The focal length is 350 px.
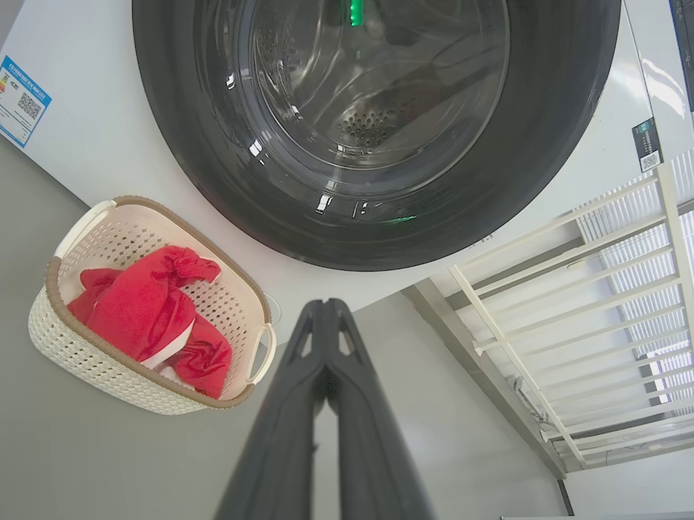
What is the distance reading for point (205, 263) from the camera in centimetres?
54.8

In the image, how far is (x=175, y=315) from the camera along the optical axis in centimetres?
49.3

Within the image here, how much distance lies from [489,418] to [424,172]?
1.86m

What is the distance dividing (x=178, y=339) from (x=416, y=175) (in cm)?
40.3

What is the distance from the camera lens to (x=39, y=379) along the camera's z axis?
0.40 m

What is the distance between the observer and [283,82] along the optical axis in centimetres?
46.9

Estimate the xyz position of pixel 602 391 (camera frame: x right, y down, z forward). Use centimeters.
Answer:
(159.5, 82.4, 220.6)

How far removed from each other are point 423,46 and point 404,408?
1069 millimetres

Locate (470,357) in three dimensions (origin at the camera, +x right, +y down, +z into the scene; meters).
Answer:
(0.676, 0.535, 1.929)

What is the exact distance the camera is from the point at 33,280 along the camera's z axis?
0.45 m

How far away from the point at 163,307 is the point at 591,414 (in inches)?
110.90

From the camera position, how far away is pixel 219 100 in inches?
16.73

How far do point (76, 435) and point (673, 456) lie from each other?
3372mm

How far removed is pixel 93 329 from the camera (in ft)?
1.38

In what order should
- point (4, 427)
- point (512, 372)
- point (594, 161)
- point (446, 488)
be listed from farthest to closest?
point (512, 372)
point (446, 488)
point (594, 161)
point (4, 427)

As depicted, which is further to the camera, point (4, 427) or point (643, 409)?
point (643, 409)

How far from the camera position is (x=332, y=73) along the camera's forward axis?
1.515 ft

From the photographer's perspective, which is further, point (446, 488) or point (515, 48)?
point (446, 488)

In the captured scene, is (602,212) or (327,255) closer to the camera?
(327,255)

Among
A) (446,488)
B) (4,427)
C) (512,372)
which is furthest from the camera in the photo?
(512,372)

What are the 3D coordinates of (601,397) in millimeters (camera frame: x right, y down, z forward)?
(1614, 873, 2236)

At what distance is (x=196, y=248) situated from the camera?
559mm

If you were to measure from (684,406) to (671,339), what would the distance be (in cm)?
65.4
